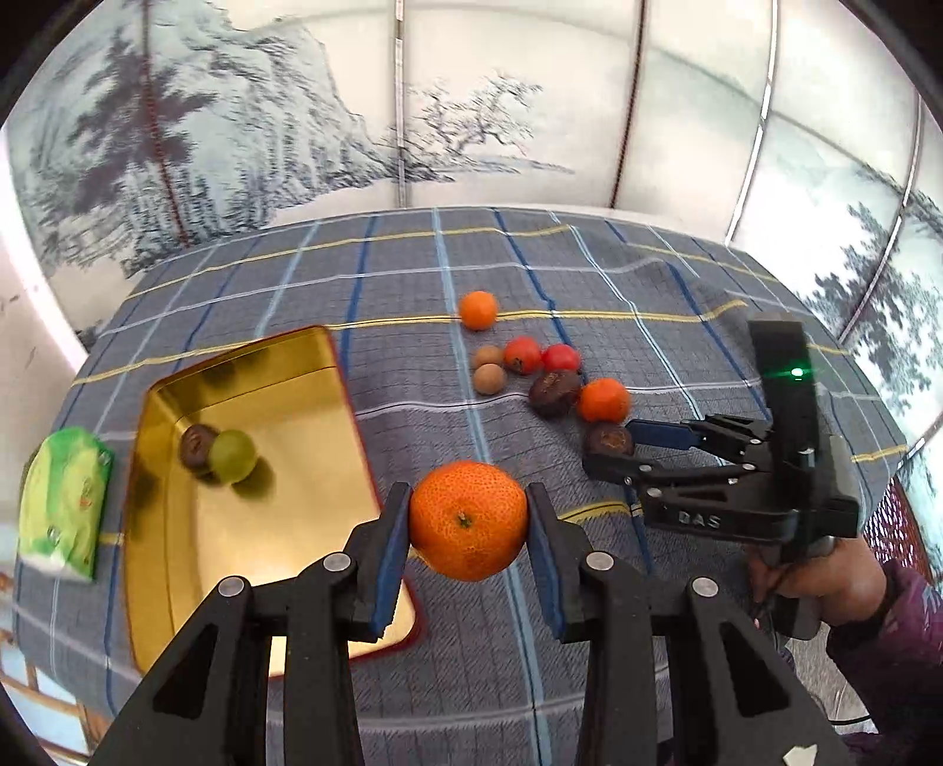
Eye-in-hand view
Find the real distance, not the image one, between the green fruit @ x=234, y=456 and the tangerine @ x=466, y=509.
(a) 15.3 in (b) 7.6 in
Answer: (b)
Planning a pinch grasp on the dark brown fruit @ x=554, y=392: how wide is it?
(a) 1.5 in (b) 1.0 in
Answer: (a)
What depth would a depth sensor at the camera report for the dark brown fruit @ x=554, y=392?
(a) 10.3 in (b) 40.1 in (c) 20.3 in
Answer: (a)
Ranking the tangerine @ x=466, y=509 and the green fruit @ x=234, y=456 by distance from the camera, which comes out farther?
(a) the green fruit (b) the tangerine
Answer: (a)
